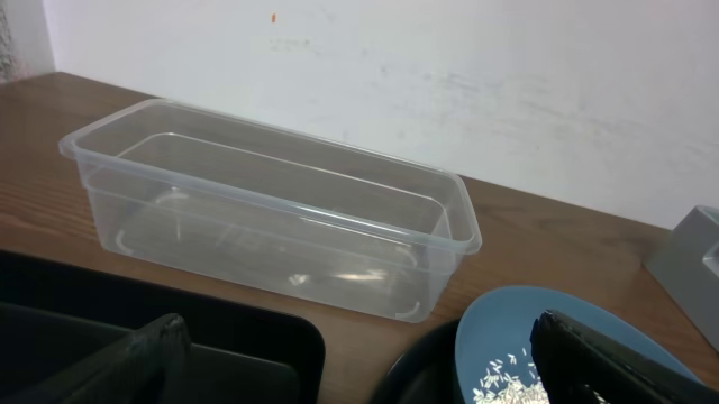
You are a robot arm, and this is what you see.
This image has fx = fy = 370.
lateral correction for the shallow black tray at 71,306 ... Left.
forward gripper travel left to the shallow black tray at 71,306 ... 11.9 cm.
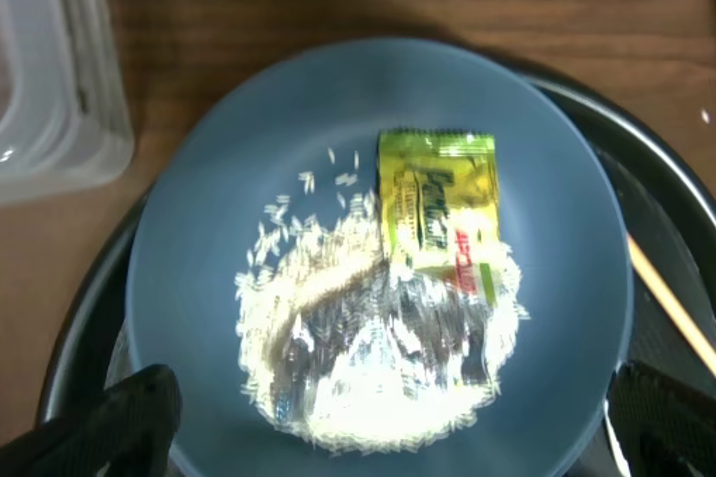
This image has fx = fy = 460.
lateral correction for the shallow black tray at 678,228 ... Right.
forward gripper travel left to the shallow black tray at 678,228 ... 16.2 cm.
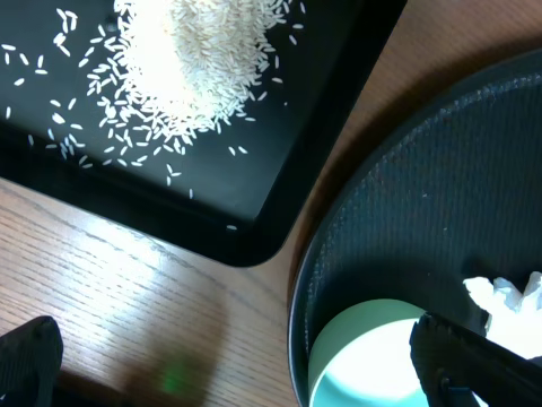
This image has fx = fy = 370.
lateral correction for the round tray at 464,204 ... Right.
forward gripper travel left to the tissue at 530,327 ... 11.8 cm.
